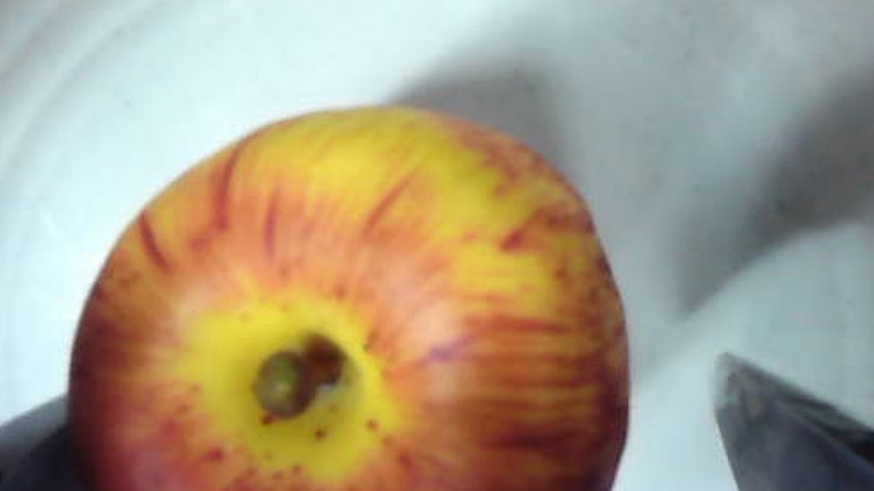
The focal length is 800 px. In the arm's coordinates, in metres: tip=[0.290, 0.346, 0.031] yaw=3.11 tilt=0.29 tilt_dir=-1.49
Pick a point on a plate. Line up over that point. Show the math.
Plate: at (661, 13)
Where the gripper would land: (442, 376)
Offset right in the picture ≈ 0.036 m
Offset up in the picture ≈ 0.062 m
Picture right, in the arm's axes = (cos(yaw), sin(yaw)) = (cos(3.11), sin(3.11)) = (-1.000, 0.032)
Picture up, in the arm's axes = (-sin(yaw), cos(yaw)) = (-0.032, -1.000)
Move = offset right · picture right + offset up · picture up = 0.036 · (-1.000, 0.032) + 0.062 · (-0.032, -1.000) = (-0.038, -0.061) m
New position = tip + move = (0.290, 0.346) + (-0.038, -0.061) = (0.252, 0.285) m
Length of the move = √((-0.038)² + (-0.061)²) = 0.072 m
Lined up already (within 0.02 m)? 0.072 ≥ 0.02, so no
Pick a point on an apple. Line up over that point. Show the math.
Apple: at (349, 376)
Where the gripper would land: (442, 376)
Offset right in the picture ≈ -0.009 m
Offset up in the picture ≈ 0.013 m
Picture right, in the arm's axes = (cos(yaw), sin(yaw)) = (cos(3.11), sin(3.11)) = (-1.000, 0.032)
Picture up, in the arm's axes = (-sin(yaw), cos(yaw)) = (-0.032, -1.000)
Move = offset right · picture right + offset up · picture up = -0.009 · (-1.000, 0.032) + 0.013 · (-0.032, -1.000) = (0.009, -0.013) m
New position = tip + move = (0.290, 0.346) + (0.009, -0.013) = (0.299, 0.333) m
Length of the move = √(0.009² + (-0.013)²) = 0.016 m
Lined up already (within 0.02 m)? 0.016 < 0.02, so yes
